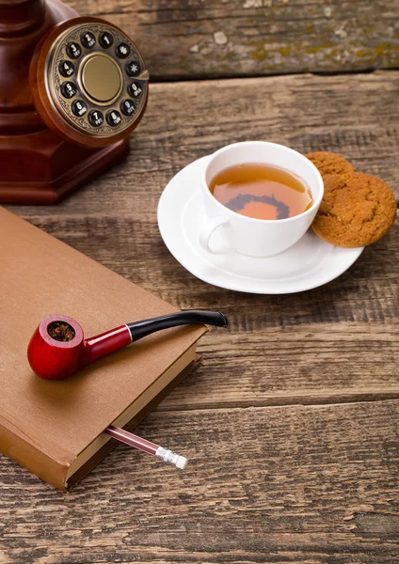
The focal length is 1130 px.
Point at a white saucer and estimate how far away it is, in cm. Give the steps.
Location: (235, 265)
Edge pixels: (158, 214), (329, 280)
Apparent size = sqrt((329 - 158)^2 + (280 - 214)^2) = 183 px
Physical size: about 13.9 cm
Distance from the camera = focal length * physical size / apparent size = 1130 * 13.9 / 183 = 85.8 cm
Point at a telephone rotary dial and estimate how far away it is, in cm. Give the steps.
Location: (88, 82)
Edge pixels: (67, 21), (110, 144)
Apparent size = sqrt((110 - 67)^2 + (144 - 21)^2) = 130 px
Physical size: about 9.9 cm
Distance from the camera = focal length * physical size / apparent size = 1130 * 9.9 / 130 = 86.1 cm
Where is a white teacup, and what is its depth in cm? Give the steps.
Location: (250, 227)
Edge pixels: (224, 252), (292, 148)
Apparent size = sqrt((292 - 224)^2 + (252 - 148)^2) = 124 px
Physical size: about 9.2 cm
Distance from the camera = focal length * physical size / apparent size = 1130 * 9.2 / 124 = 83.8 cm
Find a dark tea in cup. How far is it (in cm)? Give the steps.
Location: (261, 191)
Edge pixels: (209, 183), (312, 200)
Apparent size = sqrt((312 - 209)^2 + (200 - 183)^2) = 104 px
Physical size: about 8.1 cm
Distance from the camera = focal length * physical size / apparent size = 1130 * 8.1 / 104 = 88.0 cm
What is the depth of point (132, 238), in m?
0.903
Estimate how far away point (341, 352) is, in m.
0.837
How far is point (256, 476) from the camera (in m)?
0.765
